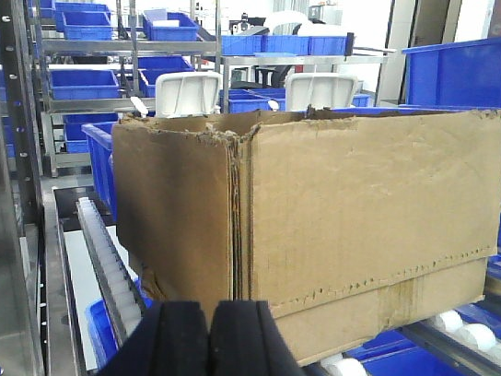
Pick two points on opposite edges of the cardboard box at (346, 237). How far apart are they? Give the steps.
Physical size ≈ 40.5 cm
Opposite edges: (120, 238), (496, 237)
Size in the image = √((496 − 120)² + (238 − 237)²) = 376 px
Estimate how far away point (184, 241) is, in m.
0.39
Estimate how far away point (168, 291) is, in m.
0.44
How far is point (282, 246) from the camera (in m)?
0.33
